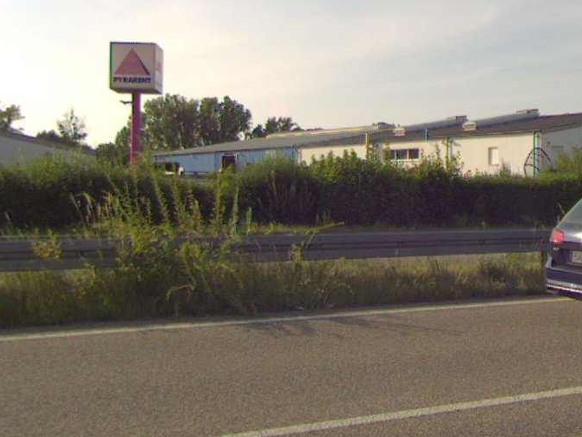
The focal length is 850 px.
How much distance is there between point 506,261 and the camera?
23.9 ft

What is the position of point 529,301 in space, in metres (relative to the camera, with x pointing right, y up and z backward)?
(2.06, -0.69, -7.21)

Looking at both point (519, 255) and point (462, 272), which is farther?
point (462, 272)

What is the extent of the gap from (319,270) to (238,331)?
290 cm

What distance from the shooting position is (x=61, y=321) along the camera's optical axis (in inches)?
338

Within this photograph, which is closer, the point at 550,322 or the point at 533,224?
the point at 533,224

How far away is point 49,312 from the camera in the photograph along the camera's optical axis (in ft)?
28.8

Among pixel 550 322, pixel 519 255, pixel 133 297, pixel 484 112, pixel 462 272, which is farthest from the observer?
pixel 484 112

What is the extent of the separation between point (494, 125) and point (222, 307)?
2147 inches

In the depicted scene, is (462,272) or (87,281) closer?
(462,272)

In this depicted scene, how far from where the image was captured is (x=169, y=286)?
932 centimetres

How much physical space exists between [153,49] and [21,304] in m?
32.4

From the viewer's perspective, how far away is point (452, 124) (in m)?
68.3

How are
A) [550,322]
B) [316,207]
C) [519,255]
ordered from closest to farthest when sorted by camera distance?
1. [519,255]
2. [550,322]
3. [316,207]

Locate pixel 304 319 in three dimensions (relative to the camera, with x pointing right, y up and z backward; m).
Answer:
(0.16, -0.97, -8.65)

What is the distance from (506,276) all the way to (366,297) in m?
2.99

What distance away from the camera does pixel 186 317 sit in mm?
8799

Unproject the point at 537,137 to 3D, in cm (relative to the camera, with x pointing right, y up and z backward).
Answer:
(1730, 540, -5810)

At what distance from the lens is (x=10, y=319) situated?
8.71 metres

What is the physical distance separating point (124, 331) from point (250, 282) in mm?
2129

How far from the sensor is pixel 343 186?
31.5 metres

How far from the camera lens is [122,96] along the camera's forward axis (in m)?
41.3

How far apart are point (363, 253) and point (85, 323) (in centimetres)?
414
